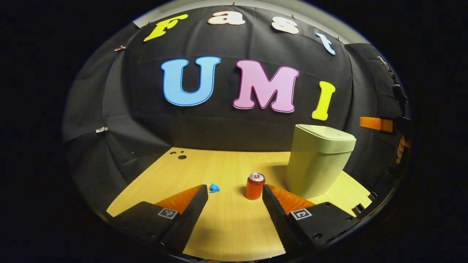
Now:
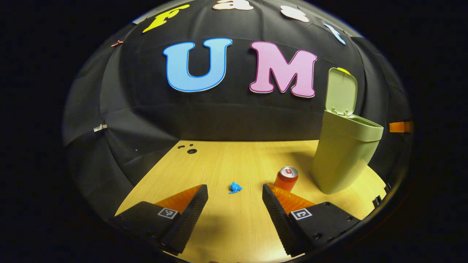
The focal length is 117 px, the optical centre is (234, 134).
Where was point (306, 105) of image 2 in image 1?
[285, 119]
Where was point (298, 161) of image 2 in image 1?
[275, 169]
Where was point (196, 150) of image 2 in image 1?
[185, 156]
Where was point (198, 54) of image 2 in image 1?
[190, 71]
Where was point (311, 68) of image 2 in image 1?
[292, 84]
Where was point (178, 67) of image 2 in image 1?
[173, 83]
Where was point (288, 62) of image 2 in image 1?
[269, 79]
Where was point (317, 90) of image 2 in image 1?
[297, 105]
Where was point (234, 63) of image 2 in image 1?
[221, 81]
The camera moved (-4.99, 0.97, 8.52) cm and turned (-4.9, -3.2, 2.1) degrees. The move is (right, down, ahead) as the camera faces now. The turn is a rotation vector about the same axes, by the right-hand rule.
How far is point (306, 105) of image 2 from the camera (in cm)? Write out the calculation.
Match in image 1: (285, 119)
Lens distortion: too large to triangulate
Estimated depth ≈ 52.3 cm
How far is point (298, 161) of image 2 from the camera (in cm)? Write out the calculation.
Match in image 1: (275, 169)
Lens distortion: too large to triangulate
Estimated depth ≈ 48.5 cm
